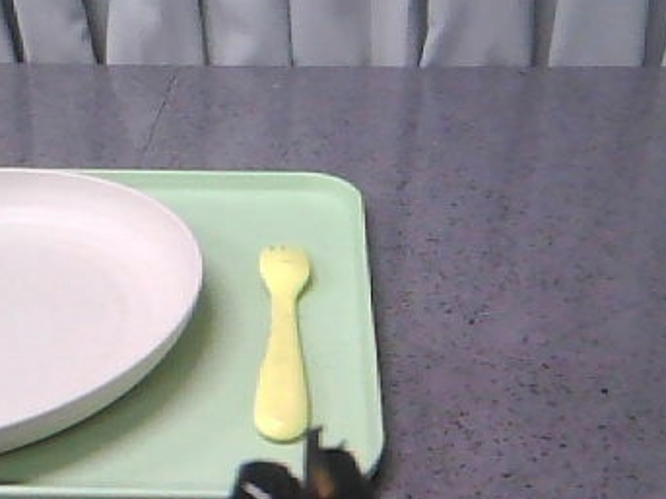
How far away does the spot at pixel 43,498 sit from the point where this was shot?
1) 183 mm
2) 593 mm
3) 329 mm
3)
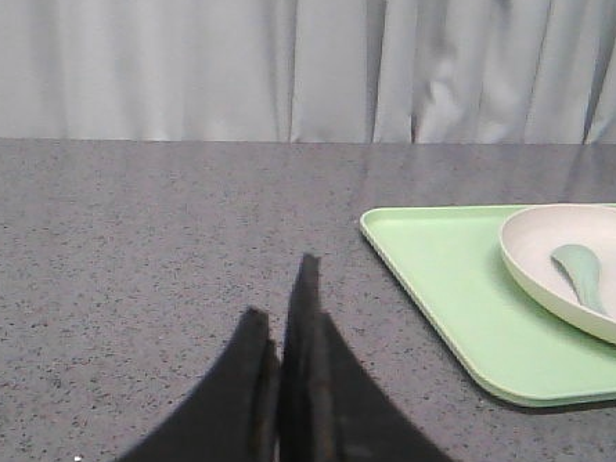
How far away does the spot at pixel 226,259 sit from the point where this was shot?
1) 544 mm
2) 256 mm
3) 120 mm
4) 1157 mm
1)
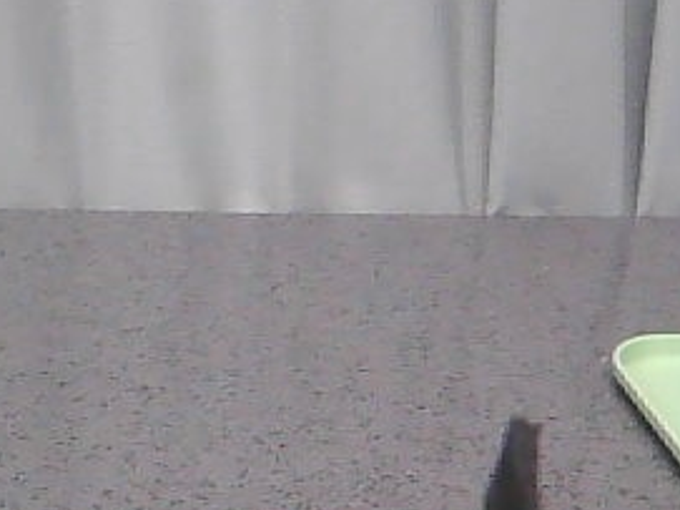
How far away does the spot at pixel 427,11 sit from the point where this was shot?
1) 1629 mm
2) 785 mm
2)
